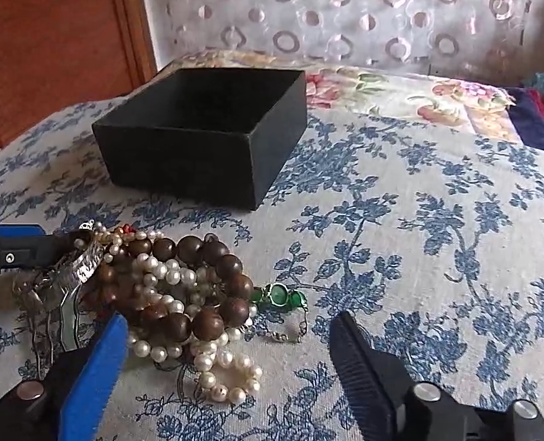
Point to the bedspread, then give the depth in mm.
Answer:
(467, 272), 192 mm

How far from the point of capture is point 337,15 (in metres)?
1.817

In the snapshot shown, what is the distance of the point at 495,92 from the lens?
3.750ft

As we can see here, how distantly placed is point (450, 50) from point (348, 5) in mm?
628

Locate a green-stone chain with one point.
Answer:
[281,298]

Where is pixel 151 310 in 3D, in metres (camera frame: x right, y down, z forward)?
(-0.056, 0.043, 0.161)

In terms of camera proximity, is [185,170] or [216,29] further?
[216,29]

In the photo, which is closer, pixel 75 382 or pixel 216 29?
pixel 75 382

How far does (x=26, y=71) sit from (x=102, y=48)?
0.368 meters

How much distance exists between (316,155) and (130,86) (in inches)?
50.58

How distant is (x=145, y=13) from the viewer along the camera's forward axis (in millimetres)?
2026

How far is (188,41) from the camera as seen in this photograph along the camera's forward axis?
2132 millimetres

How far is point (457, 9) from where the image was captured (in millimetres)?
1566

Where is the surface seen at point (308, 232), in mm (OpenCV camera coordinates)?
(23, 7, 225)

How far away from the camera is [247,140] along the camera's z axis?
20.6 centimetres

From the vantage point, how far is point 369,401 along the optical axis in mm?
78

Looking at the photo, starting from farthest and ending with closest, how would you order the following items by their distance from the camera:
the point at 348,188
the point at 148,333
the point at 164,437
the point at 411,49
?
the point at 411,49 > the point at 348,188 > the point at 148,333 > the point at 164,437

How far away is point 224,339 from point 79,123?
363mm

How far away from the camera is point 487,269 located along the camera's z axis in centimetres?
19.2
